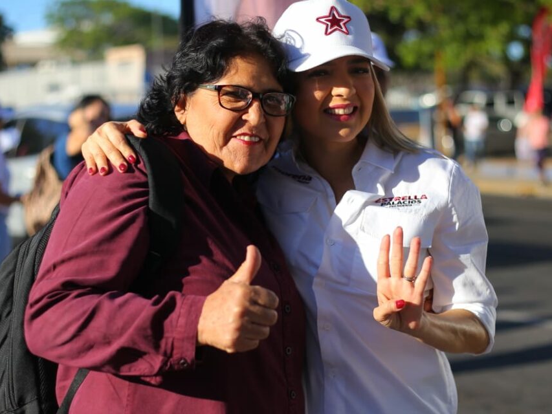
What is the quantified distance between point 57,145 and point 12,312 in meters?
3.63

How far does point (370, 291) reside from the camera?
7.73 ft

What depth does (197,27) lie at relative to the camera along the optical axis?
2.31 m

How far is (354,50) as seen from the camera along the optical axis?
2425 millimetres

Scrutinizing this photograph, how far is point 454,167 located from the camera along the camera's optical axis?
243cm

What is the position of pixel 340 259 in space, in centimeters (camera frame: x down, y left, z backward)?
(14, -17, -237)

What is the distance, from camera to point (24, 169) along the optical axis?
10142 millimetres

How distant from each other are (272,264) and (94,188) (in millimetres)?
499

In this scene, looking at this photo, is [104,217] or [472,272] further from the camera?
[472,272]

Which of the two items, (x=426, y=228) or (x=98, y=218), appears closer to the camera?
(x=98, y=218)

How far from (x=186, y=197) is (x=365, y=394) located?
74 centimetres

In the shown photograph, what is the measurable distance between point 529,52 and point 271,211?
29.6 metres

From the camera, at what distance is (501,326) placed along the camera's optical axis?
23.7 feet

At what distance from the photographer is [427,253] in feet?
7.77

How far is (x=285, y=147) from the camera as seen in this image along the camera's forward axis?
271 centimetres

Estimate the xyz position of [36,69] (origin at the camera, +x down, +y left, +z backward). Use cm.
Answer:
(-442, 769, -2917)

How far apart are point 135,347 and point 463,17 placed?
74.0 ft

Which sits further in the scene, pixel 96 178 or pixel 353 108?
pixel 353 108

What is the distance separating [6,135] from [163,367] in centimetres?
999

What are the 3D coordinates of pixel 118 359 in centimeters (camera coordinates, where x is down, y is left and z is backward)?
(31, 32, -184)

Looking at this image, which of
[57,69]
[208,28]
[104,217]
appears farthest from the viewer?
[57,69]

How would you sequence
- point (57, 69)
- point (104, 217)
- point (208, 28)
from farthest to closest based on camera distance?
point (57, 69)
point (208, 28)
point (104, 217)

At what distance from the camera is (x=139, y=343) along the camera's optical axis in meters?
1.82
